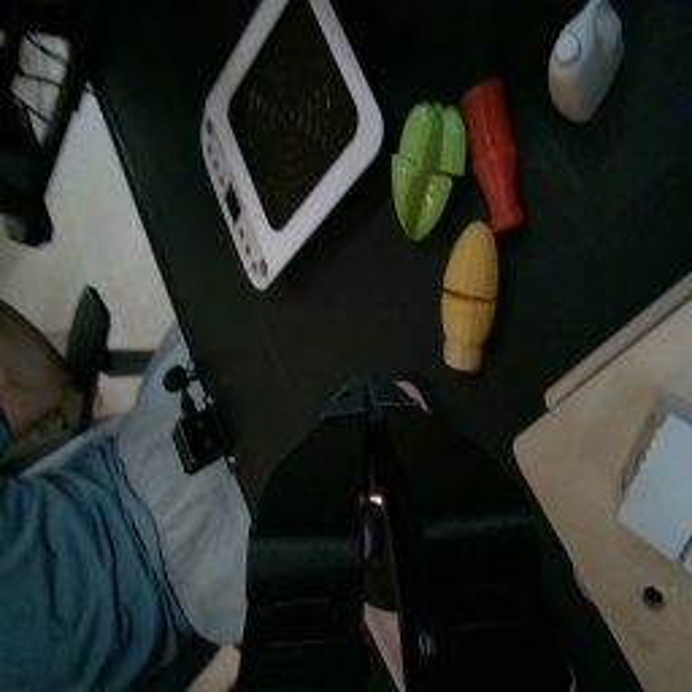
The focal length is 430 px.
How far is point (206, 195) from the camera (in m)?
0.48
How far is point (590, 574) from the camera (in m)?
0.20
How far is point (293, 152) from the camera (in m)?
0.37
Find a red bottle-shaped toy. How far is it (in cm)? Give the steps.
Location: (493, 150)
Edges: (474, 159), (513, 151)
Size in the image = √((513 − 474)² + (159 − 151)²) = 40 px
Real size ≈ 2.6 cm
Distance from the camera = focal length × real size ÷ size in the image = 430 × 2.6 ÷ 40 = 27.9 cm
